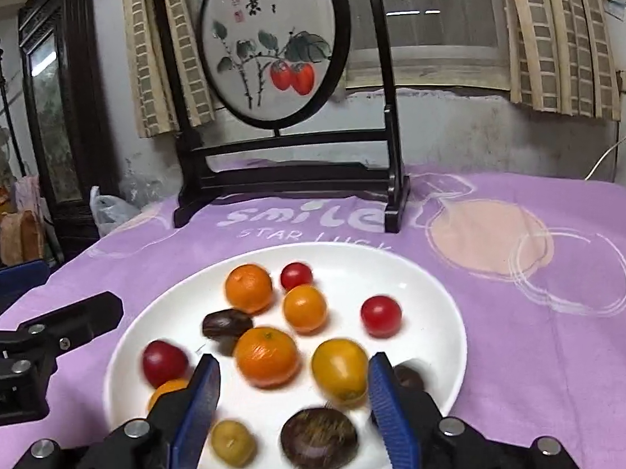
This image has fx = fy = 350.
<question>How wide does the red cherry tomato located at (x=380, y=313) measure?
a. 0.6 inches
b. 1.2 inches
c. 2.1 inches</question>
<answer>b</answer>
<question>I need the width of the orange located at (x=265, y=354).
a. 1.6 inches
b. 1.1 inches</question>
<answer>a</answer>
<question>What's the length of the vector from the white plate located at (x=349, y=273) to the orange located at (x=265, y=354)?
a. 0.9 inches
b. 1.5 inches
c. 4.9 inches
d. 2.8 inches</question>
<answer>c</answer>
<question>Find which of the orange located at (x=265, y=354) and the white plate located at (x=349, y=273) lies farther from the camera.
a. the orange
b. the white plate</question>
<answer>b</answer>
